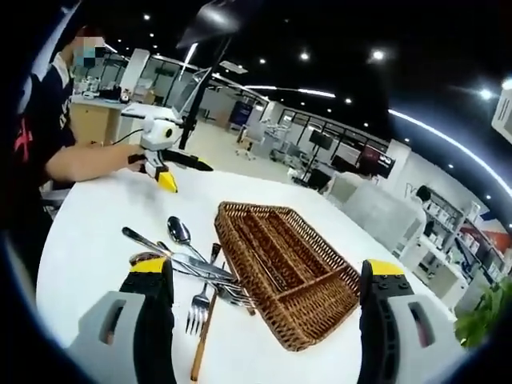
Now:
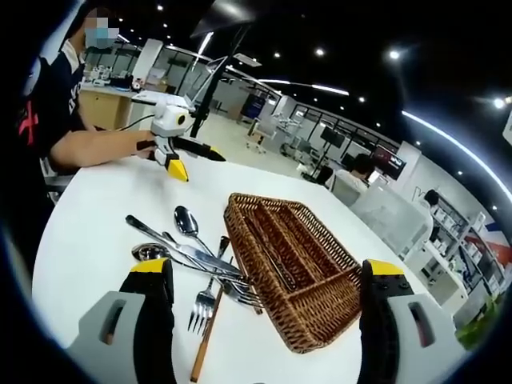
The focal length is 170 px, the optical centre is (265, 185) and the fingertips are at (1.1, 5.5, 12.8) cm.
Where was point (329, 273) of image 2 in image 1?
[319, 273]
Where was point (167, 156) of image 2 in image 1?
[157, 169]
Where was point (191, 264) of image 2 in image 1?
[185, 270]
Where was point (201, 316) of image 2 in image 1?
[197, 318]
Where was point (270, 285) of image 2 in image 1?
[261, 286]
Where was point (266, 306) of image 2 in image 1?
[258, 307]
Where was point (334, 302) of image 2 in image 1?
[326, 301]
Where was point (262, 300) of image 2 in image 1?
[254, 301]
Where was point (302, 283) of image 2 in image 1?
[292, 284]
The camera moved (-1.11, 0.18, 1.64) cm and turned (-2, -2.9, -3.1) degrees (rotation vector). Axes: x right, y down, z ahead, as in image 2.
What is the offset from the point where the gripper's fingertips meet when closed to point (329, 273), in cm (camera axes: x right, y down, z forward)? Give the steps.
In image 1: (319, 273)
Lens distortion: too large to triangulate
Estimated depth ≈ 31.4 cm
Right of the camera ≈ 13.9 cm
Down from the camera ≈ 19.0 cm
From the fingertips = (right, down, depth) - fingertips = (13.9, 19.0, 31.4) - (1.1, 5.5, 12.8) = (12.8, 13.5, 18.6) cm
Would closing now pinch that exact spot? no
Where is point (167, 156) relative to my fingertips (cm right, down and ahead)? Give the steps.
In image 1: (157, 169)
Lens distortion: too large to triangulate
Estimated depth ≈ 27.7 cm
Right of the camera ≈ -18.3 cm
Down from the camera ≈ -5.5 cm
From the fingertips = (right, down, depth) - fingertips = (-18.3, -5.5, 27.7) - (1.1, 5.5, 12.8) = (-19.4, -11.0, 14.9) cm
Would closing now pinch that exact spot? no
